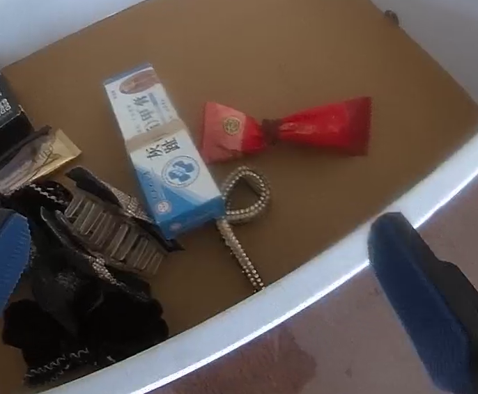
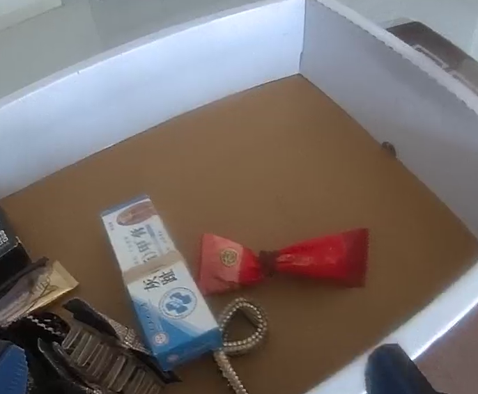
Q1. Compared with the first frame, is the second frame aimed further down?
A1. no

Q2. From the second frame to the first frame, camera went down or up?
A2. down

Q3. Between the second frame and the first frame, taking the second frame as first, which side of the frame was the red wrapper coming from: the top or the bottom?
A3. the bottom

